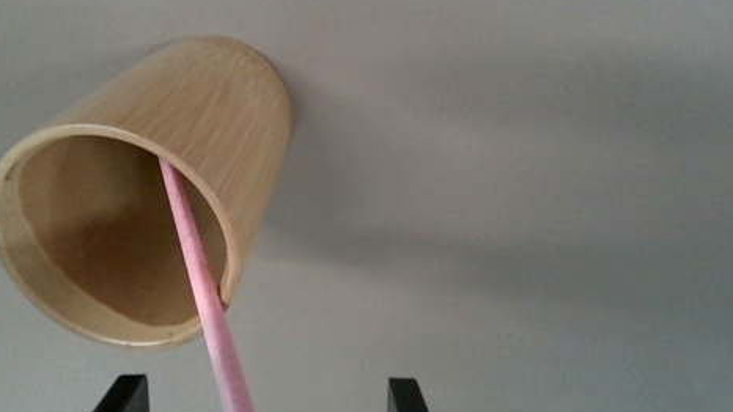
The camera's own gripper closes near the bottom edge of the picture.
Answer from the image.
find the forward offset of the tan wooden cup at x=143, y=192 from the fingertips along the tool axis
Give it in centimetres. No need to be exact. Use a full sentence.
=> Moving straight along its axis, the tool tip reaches the level of the tan wooden cup at x=143, y=192 after 11cm.
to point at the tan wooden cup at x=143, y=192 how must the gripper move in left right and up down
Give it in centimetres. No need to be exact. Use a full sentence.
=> The sideways and vertical offset from the gripper's axis to the tan wooden cup at x=143, y=192 is 6cm left and 4cm up.
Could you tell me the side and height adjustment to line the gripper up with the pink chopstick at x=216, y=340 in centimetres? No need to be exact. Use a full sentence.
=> Centering the claw on the pink chopstick at x=216, y=340 means moving it 2cm left and 1cm up.
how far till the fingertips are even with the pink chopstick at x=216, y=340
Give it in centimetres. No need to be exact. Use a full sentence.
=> The axial distance from the jaws to the pink chopstick at x=216, y=340 is 2cm.
